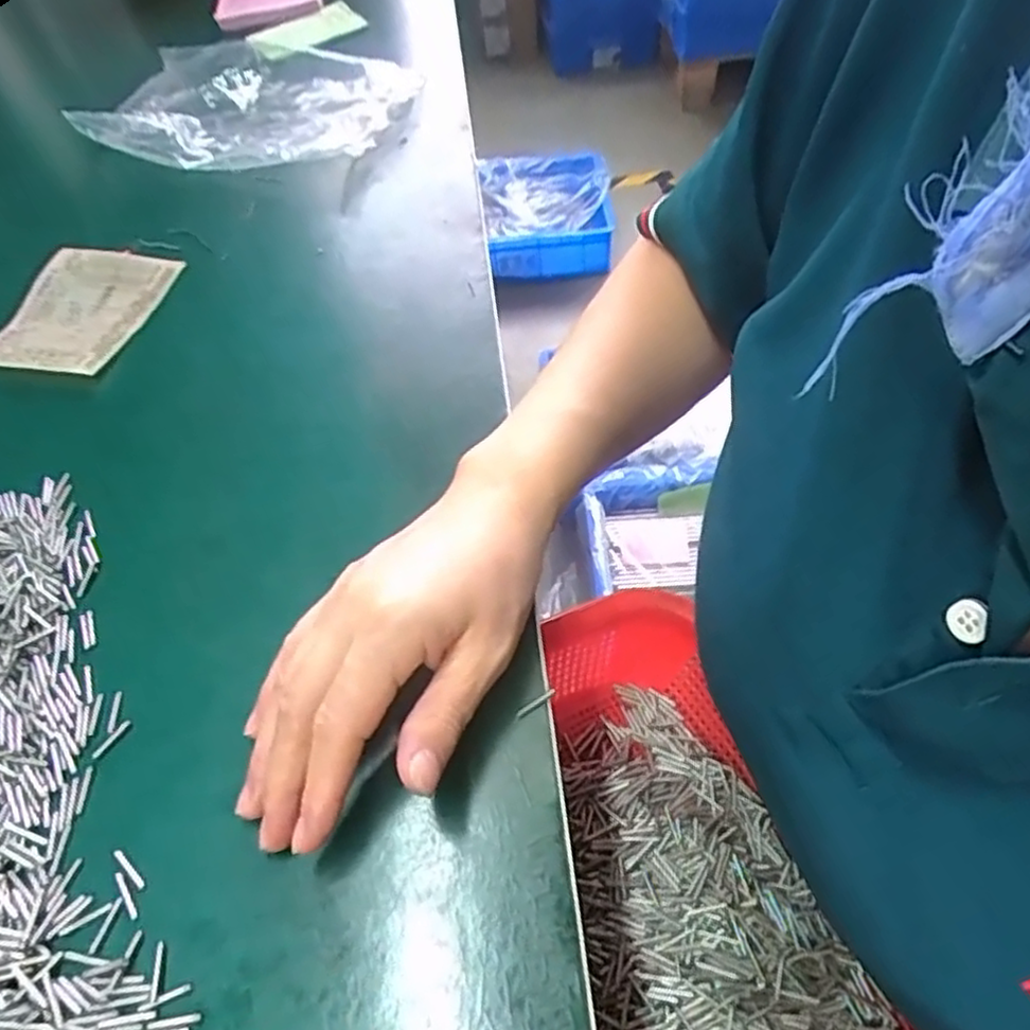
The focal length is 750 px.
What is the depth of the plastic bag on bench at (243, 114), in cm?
60.2
